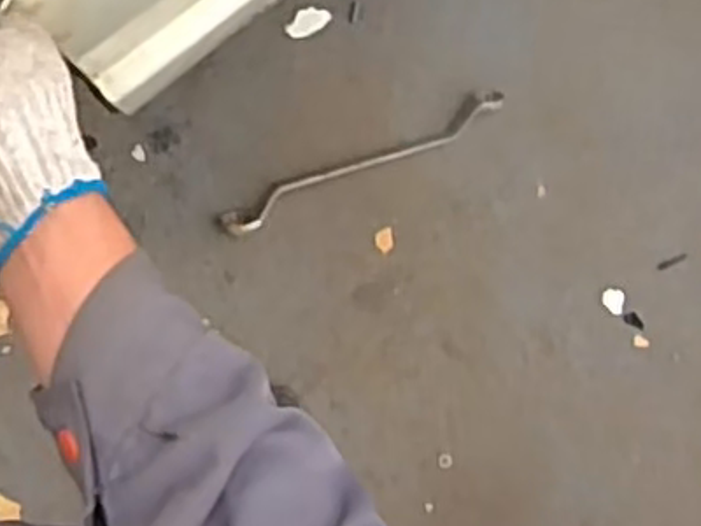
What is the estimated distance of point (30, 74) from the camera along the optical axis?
429 millimetres

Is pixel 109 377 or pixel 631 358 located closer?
pixel 109 377

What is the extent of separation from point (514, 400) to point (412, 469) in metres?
0.165

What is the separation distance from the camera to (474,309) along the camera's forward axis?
1391 millimetres

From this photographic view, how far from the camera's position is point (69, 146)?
0.438 metres

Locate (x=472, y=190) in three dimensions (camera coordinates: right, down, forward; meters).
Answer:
(0.161, -0.096, 1.382)

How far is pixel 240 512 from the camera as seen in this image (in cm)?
39.6

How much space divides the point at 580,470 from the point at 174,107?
724 millimetres

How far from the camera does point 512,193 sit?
54.75 inches

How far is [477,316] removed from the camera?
1.391m

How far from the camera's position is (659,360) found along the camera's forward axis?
1413 mm

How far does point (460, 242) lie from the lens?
4.539 feet

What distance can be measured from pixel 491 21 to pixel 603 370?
489mm

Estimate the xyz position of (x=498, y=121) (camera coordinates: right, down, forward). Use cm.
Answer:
(19.6, -18.6, 138.5)

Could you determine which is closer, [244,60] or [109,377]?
[109,377]

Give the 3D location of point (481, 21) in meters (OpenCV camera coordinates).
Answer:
(0.169, -0.311, 1.362)

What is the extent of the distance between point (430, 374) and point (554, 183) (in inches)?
12.05

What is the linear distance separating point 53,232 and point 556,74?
3.523ft

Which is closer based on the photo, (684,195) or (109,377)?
(109,377)

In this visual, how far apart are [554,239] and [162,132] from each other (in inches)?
21.03

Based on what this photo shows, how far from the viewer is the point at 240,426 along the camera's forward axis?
396 millimetres
